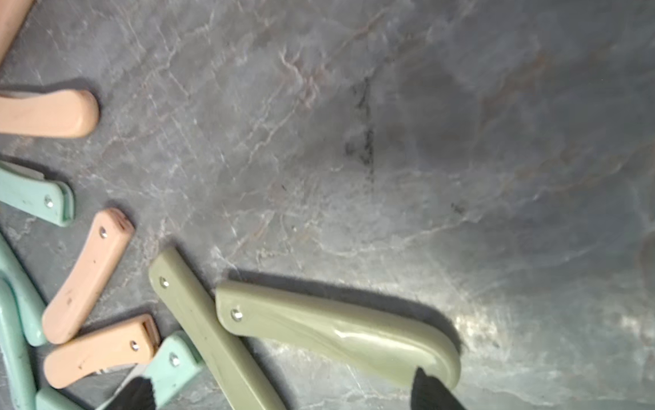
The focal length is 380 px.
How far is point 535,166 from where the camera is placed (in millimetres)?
127

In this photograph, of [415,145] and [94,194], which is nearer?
[415,145]

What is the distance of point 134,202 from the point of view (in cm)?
18.1

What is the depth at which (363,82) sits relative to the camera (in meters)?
0.137

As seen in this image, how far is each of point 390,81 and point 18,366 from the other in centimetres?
27.0

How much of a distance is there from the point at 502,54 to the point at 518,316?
7.9cm

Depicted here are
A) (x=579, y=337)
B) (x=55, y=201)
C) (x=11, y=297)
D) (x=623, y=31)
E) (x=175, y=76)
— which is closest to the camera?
(x=623, y=31)

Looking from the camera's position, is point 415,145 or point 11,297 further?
point 11,297

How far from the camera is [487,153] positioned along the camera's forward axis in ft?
0.427

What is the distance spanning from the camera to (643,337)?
0.423 feet

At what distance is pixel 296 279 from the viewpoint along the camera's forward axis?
0.530 feet

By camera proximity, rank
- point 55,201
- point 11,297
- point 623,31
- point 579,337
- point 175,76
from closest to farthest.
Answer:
point 623,31 → point 579,337 → point 175,76 → point 55,201 → point 11,297

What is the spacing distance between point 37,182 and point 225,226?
0.385ft

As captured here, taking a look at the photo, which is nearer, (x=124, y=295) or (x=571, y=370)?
(x=571, y=370)

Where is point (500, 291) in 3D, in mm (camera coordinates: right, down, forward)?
(56, 26, 138)

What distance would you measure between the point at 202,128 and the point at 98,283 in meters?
0.101

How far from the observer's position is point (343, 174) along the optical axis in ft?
0.478

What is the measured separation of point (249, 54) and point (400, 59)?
0.191 ft

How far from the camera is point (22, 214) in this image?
0.699 ft

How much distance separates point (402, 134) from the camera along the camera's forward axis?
137mm

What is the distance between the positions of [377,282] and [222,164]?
78 millimetres

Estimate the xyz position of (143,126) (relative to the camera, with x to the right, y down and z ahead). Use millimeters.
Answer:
(-87, -35, 170)

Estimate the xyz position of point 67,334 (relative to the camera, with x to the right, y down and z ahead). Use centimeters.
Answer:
(-15.0, 6.9, 20.7)
